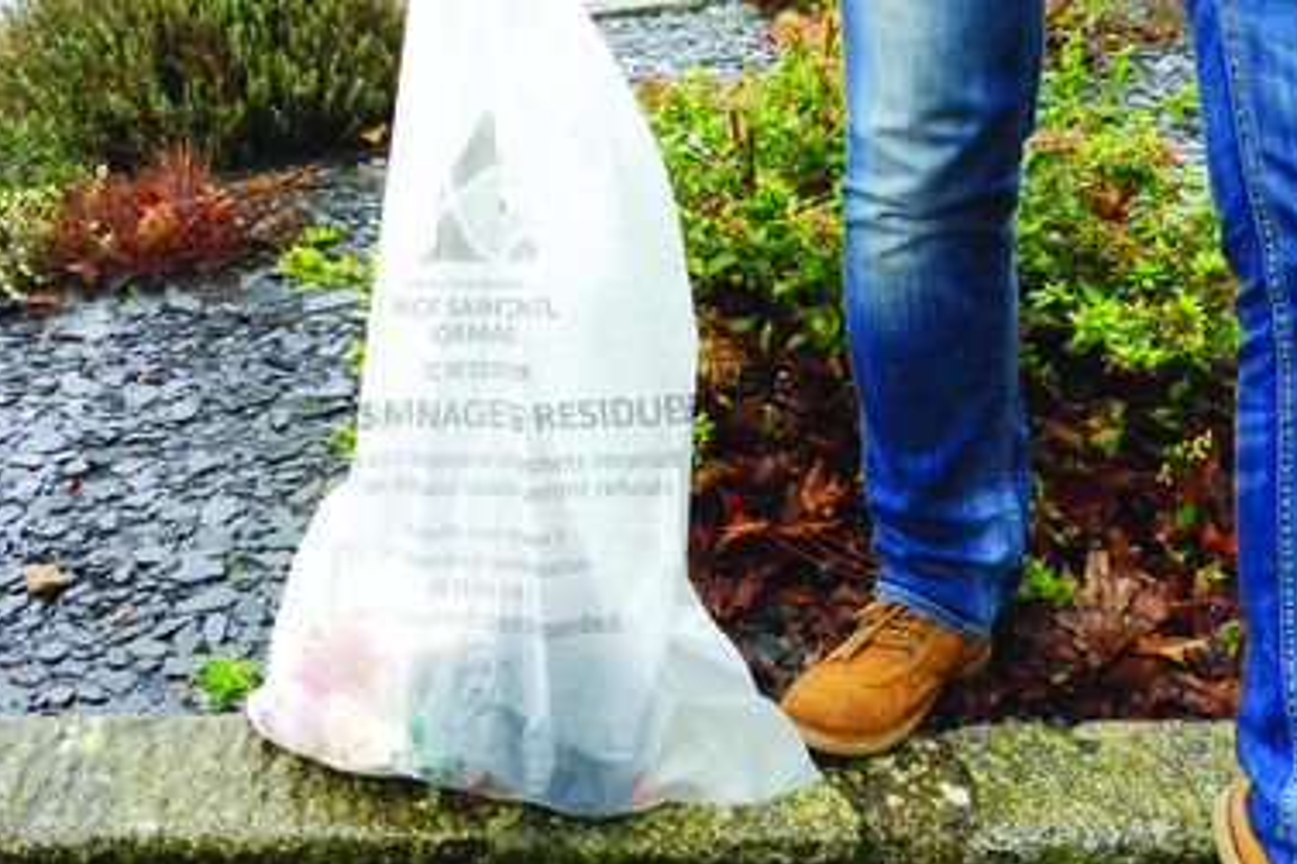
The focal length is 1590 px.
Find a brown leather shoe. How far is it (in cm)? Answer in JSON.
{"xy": [879, 679], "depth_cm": 180.2}
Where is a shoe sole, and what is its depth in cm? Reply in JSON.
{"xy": [885, 738], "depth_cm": 178.6}
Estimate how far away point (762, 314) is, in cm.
242.6
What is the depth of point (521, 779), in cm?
166.4
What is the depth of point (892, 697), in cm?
179.5
